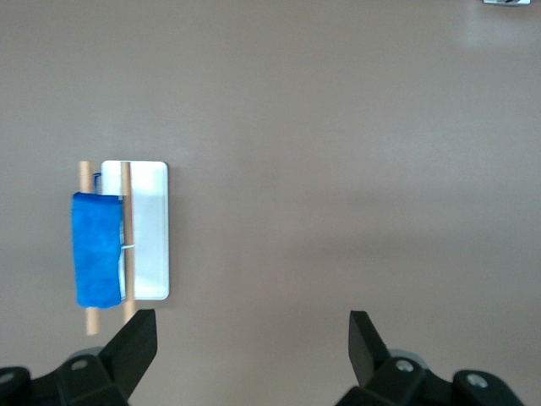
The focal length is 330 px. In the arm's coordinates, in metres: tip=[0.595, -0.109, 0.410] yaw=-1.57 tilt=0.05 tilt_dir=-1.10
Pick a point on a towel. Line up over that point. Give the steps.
Towel: pixel (96, 213)
Spot straight below the gripper: (257, 226)
Error right in the image ≈ -0.206 m
Error up in the image ≈ 0.040 m
Image right, in the arm's axes = (cos(yaw), sin(yaw)) = (cos(-1.57), sin(-1.57)) = (0.001, -1.000)
Image up, in the arm's axes = (-sin(yaw), cos(yaw)) = (1.000, 0.001)
Move = error right × image right + error up × image up = -0.206 × (0.001, -1.000) + 0.040 × (1.000, 0.001) = (0.040, 0.206) m
New position = tip + move = (0.595, -0.109) + (0.040, 0.206) = (0.635, 0.097) m
Distance to move = √(0.040² + 0.206²) = 0.210 m
Lined up already (within 0.02 m)? 0.210 ≥ 0.02, so no
